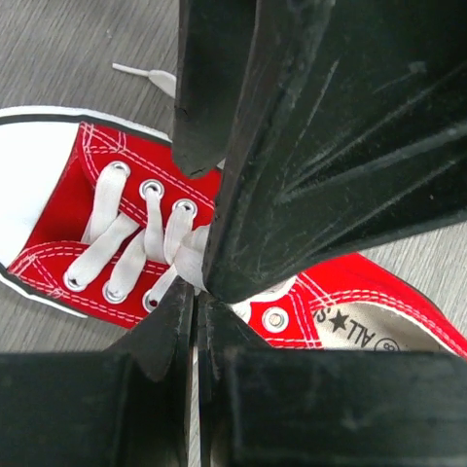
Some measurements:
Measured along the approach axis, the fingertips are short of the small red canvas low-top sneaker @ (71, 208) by 4 centimetres.
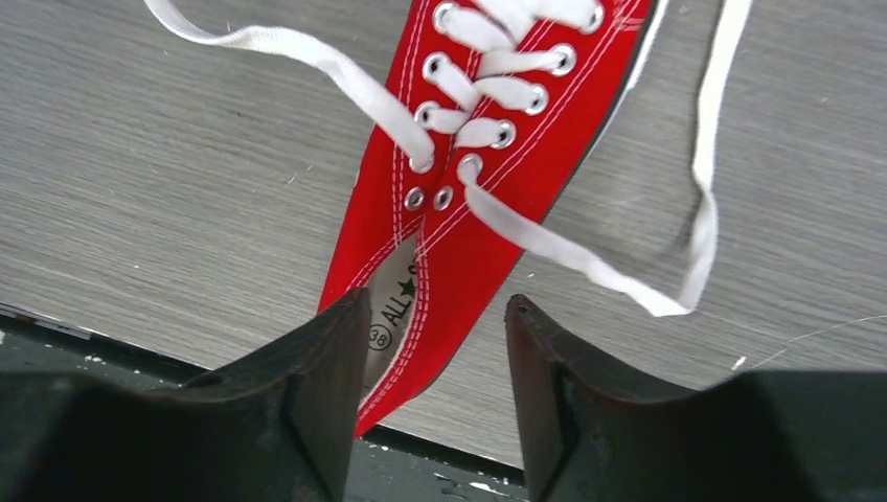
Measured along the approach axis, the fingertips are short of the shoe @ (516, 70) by 6 centimetres.
